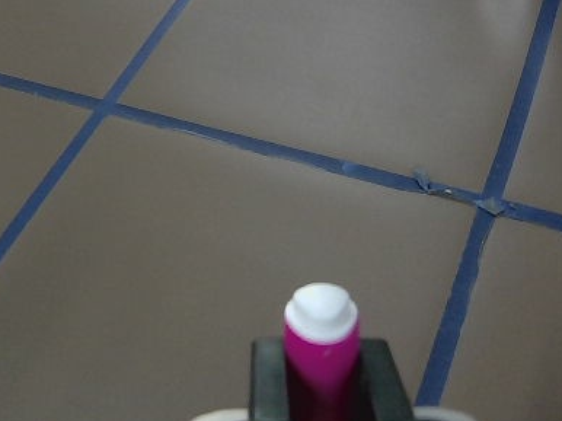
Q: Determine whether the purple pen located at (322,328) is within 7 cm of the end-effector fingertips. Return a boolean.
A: True
